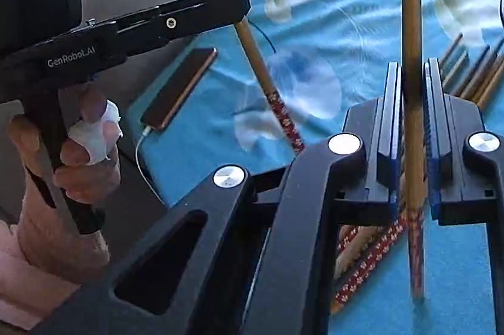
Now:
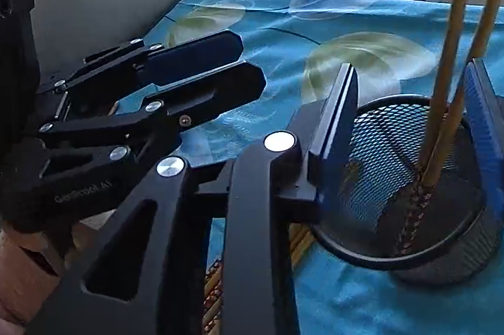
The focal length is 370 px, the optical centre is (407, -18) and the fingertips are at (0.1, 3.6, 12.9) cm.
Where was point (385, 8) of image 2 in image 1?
out of view
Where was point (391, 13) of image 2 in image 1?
out of view
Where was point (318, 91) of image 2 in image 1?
[453, 8]
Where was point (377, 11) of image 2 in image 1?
out of view
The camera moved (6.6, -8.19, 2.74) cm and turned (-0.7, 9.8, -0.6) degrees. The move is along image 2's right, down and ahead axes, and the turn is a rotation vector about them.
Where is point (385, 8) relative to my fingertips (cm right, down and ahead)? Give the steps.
In image 1: out of view, so can't triangulate
Depth by eye ~ 38.6 cm
Right of the camera = (x - centre x) * depth / focal length = (385 - 407) * 38.6 / 370 = -2.3 cm
Down from the camera = (y - centre y) * depth / focal length = (8 - (-18)) * 38.6 / 370 = 2.7 cm
From the fingertips = (right, down, depth) - fingertips = (-2.3, 2.7, 38.6) - (0.1, 3.6, 12.9) = (-2.4, -0.9, 25.7) cm
Between the fingers? no
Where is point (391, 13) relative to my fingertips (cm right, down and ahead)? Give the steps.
In image 1: out of view, so can't triangulate
Depth by eye ~ 37.8 cm
Right of the camera = (x - centre x) * depth / focal length = (391 - 407) * 37.8 / 370 = -1.6 cm
Down from the camera = (y - centre y) * depth / focal length = (13 - (-18)) * 37.8 / 370 = 3.2 cm
From the fingertips = (right, down, depth) - fingertips = (-1.6, 3.2, 37.8) - (0.1, 3.6, 12.9) = (-1.7, -0.4, 24.9) cm
Between the fingers? no
